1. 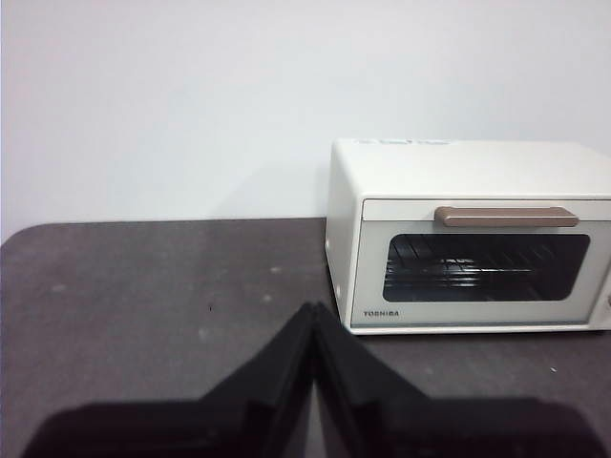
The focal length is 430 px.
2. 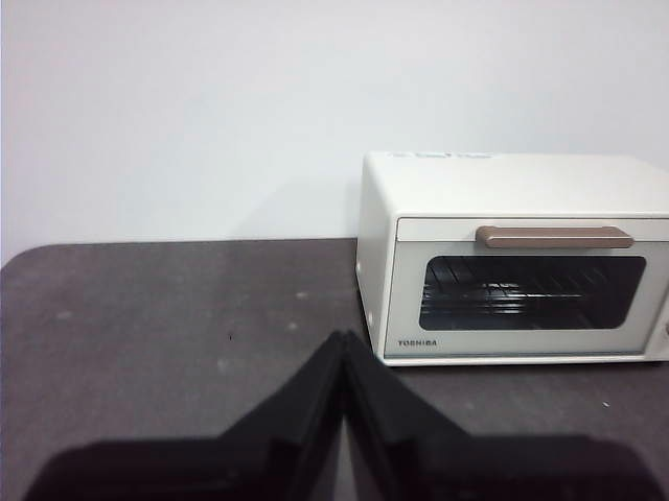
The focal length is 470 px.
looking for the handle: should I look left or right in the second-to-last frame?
right
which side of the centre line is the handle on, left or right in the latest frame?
right
